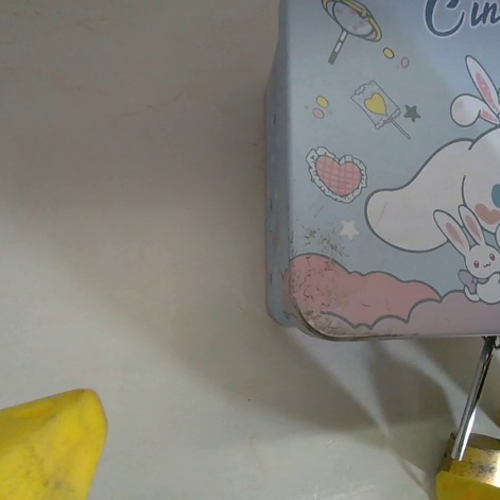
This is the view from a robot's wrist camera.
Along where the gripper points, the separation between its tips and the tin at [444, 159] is 6.9 centimetres.
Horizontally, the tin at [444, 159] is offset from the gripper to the right.
